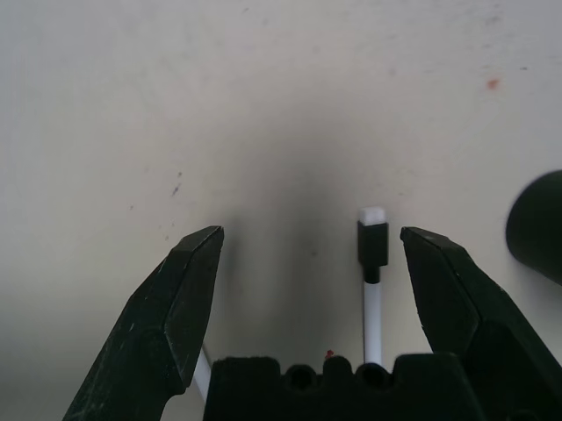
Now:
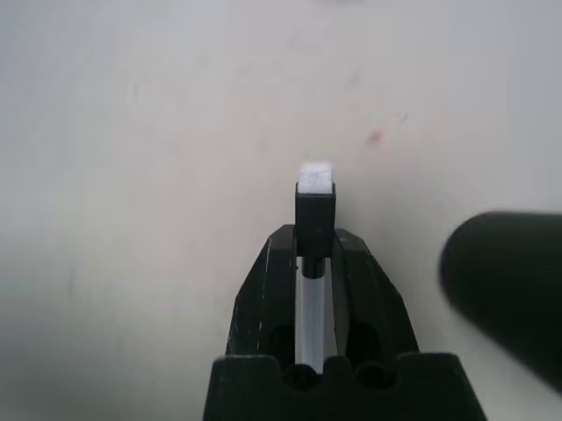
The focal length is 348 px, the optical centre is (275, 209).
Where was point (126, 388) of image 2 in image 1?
hidden
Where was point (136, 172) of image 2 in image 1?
[252, 72]
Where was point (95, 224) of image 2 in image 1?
[198, 124]
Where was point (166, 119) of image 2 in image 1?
[293, 17]
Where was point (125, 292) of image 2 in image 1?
[220, 202]
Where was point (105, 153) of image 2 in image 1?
[221, 44]
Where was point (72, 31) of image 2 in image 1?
out of view
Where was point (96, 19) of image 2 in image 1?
out of view
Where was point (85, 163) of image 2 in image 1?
[197, 52]
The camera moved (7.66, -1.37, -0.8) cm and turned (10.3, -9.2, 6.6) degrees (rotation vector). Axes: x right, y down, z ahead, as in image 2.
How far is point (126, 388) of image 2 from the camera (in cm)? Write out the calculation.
In image 1: hidden, so can't triangulate
Estimated depth: about 17.6 cm
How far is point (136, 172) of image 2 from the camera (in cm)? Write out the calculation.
In image 1: (252, 72)
Lens distortion: small
With the camera's turn undone = (252, 72) rotated by (-10.3, 9.2, -6.6) degrees = (296, 140)
Shift in x = 296 - 136 = 160 px
Pixels from centre = 296 - 275 = 21 px
Depth = (focal length * move right - pixels from centre * move ahead) / shift = (348 * 7.66 - 21 * (-0.8)) / 160 = (2665.68 - (-16.8)) / 160 = 2682.48 / 160 = 16.8 cm
